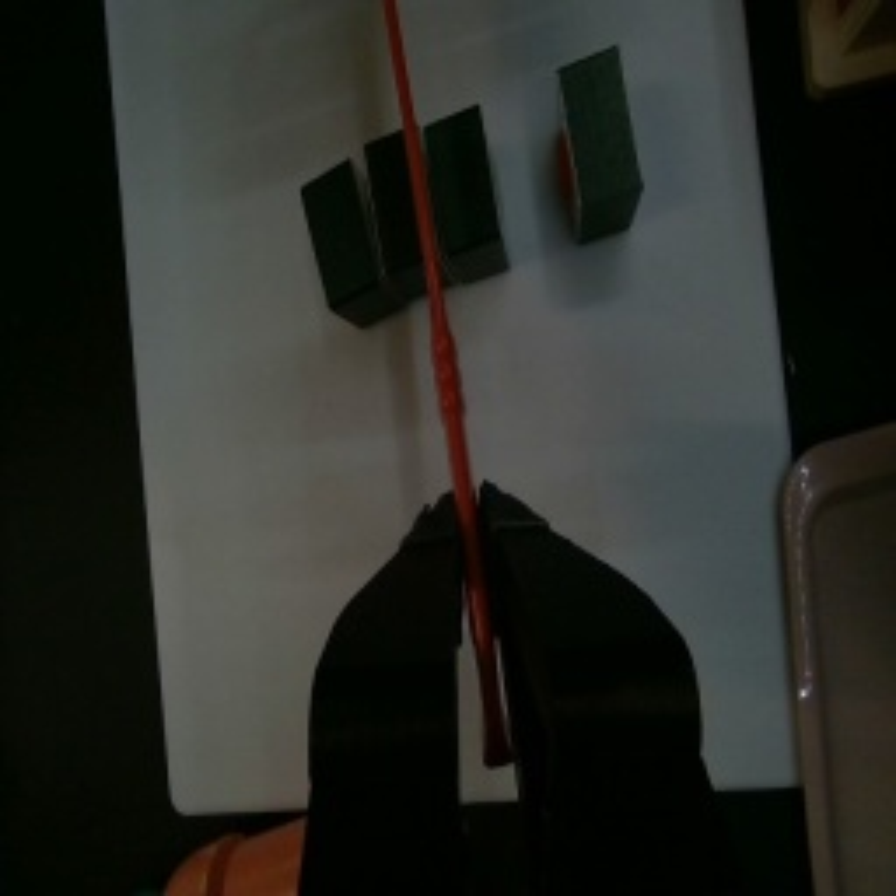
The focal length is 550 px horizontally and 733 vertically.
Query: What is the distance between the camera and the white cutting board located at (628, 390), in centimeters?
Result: 20.0 centimeters
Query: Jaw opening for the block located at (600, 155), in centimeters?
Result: 2.1 centimeters
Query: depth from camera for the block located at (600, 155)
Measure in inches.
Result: 6.8 inches
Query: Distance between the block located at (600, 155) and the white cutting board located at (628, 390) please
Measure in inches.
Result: 2.5 inches
